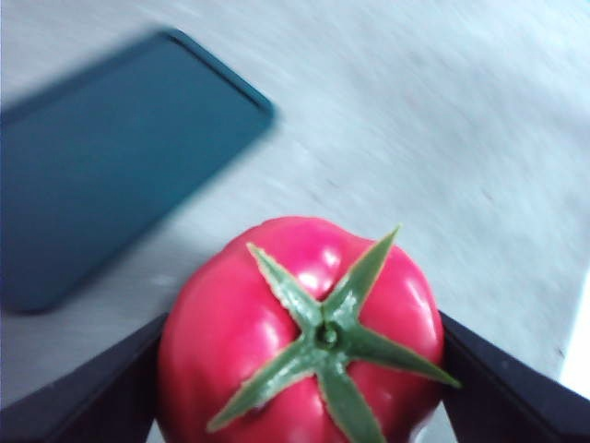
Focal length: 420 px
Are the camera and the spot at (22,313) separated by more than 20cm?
yes
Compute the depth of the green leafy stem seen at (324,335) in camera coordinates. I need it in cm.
Somewhere near 10.1cm.
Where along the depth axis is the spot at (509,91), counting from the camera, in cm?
53.0cm from the camera.
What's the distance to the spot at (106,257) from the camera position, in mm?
It's 303mm away.
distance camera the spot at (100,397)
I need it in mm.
Maybe 84mm.
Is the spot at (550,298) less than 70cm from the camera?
yes
